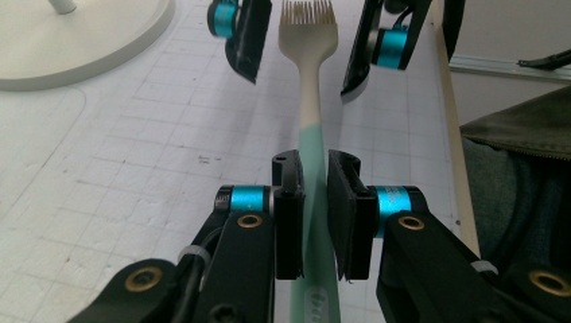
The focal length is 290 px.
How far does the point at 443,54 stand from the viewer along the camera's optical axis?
0.820 ft

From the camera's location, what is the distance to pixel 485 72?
1048 millimetres

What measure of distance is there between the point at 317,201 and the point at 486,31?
1.352 meters

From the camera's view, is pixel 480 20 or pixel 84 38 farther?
pixel 480 20

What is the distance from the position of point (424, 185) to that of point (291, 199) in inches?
5.57

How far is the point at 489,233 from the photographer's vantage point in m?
0.265

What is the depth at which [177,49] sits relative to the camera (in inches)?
10.52

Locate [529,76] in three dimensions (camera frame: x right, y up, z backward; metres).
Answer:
(0.871, 0.304, -1.035)

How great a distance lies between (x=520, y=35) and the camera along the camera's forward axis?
3.532 feet

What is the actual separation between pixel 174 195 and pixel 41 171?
10.0 cm

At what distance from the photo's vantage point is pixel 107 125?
22.0 centimetres

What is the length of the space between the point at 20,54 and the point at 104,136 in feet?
0.423

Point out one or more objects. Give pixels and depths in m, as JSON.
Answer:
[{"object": "utensil", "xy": [309, 81], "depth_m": 0.131}]

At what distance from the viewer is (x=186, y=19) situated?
0.293 m

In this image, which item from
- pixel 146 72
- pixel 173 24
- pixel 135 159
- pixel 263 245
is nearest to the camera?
pixel 263 245

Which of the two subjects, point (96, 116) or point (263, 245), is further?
point (96, 116)

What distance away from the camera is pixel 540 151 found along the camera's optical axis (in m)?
0.273

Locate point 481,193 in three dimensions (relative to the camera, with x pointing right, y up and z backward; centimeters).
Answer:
(18.5, -3.0, -27.5)
